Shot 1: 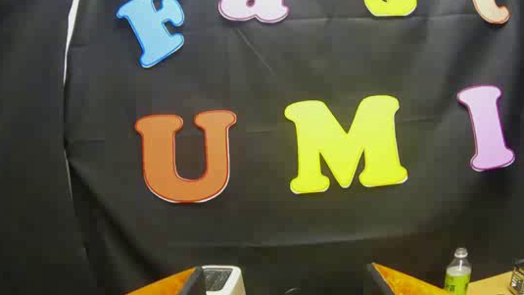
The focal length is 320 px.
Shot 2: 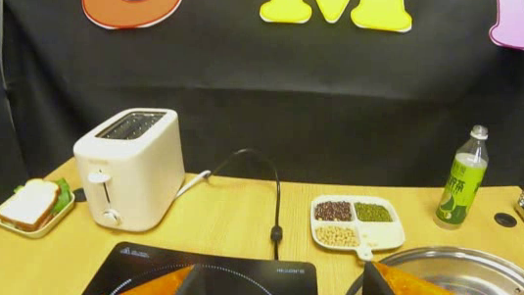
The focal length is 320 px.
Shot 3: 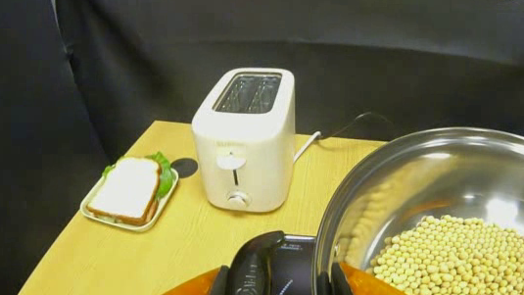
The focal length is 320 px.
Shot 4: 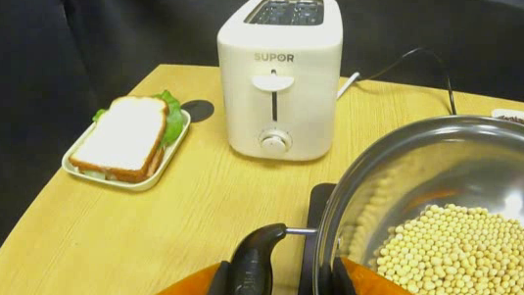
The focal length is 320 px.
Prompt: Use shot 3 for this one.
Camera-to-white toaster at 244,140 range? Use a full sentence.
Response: By my estimate, the white toaster at 244,140 is 35.6cm from the camera.

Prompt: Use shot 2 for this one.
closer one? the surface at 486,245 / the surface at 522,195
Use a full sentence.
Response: Between the surface at 522,195 and the surface at 486,245, the nearer to the camera turns out to be the surface at 486,245.

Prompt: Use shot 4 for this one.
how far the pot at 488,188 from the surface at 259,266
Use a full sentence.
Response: The real-world distance between the pot at 488,188 and the surface at 259,266 is approximately 21.2cm.

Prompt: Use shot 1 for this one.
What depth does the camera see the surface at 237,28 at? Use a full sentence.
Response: The depth of the surface at 237,28 is 88.5cm.

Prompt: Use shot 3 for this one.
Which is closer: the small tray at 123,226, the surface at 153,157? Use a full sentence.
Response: Of the small tray at 123,226 and the surface at 153,157, the lower depth value goes to the small tray at 123,226.

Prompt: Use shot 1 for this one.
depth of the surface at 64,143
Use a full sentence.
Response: Along the camera's viewing axis, the surface at 64,143 is 88.5cm out.

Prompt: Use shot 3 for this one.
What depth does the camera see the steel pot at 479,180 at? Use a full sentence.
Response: The steel pot at 479,180 lies at roughly 22.5cm from the camera.

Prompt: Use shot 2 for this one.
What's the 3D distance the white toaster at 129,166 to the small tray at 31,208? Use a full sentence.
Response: Going straight from the white toaster at 129,166 to the small tray at 31,208 covers 21.5cm.

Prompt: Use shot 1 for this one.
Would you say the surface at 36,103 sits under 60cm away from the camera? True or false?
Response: False

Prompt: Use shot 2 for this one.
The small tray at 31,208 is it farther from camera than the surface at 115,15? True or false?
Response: False

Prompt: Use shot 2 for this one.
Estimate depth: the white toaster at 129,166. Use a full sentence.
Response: The camera sees the white toaster at 129,166 at a depth of 39.8cm.

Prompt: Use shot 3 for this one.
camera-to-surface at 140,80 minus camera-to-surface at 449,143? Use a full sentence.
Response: The surface at 140,80 is more remote from the camera than the surface at 449,143 by 45.5cm.

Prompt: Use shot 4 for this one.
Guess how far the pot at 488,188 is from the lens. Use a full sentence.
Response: The camera is separated from the pot at 488,188 by 21.8cm.

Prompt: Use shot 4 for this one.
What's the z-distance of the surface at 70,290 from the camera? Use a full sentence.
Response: Looking through the camera, the surface at 70,290 is about 27.6cm away.

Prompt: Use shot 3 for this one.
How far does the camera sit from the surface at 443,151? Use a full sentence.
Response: By my estimate, the surface at 443,151 is 22.5cm from the camera.

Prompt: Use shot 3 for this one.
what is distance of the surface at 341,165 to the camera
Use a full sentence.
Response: Measured from the camera, the surface at 341,165 is 52.6cm away.

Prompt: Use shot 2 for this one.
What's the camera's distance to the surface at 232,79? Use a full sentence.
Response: The surface at 232,79 is at a depth of 65.1cm.

